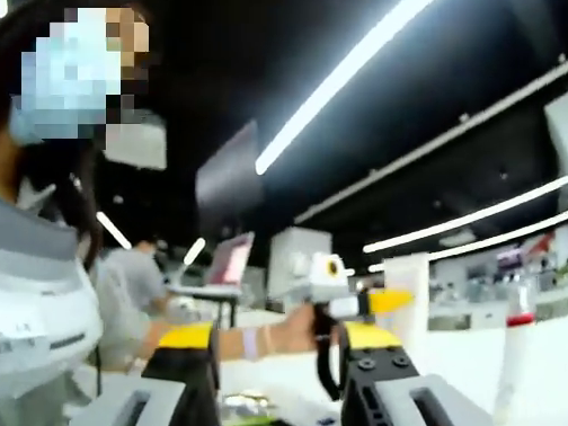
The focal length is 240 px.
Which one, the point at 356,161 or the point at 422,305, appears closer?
the point at 422,305

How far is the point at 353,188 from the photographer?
3691mm

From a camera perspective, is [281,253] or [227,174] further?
[281,253]

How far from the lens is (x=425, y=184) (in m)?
3.36

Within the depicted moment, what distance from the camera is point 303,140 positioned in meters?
3.00

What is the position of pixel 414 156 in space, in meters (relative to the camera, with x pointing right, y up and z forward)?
(1.677, 0.748, 2.717)

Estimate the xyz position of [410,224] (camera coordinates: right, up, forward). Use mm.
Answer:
(2730, -235, 4660)

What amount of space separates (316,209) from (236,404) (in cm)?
431.8

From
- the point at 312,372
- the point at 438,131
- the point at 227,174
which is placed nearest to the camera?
the point at 312,372

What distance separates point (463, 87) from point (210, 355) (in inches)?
110.19

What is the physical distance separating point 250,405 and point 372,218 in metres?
4.80

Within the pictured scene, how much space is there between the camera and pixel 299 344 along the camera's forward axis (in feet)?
1.02

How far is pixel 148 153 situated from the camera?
8.414ft

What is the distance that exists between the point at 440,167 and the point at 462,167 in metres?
0.39

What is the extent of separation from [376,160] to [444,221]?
253.8 centimetres

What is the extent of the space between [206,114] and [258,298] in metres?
4.04

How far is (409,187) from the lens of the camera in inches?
138.88

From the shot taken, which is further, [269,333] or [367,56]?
[367,56]

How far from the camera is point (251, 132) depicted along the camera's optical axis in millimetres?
953

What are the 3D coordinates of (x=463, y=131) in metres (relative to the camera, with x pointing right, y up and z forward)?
(2.091, 0.976, 2.100)

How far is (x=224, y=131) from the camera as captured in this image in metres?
2.74

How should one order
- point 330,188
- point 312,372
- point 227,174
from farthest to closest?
point 330,188, point 227,174, point 312,372

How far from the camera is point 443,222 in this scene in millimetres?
4288
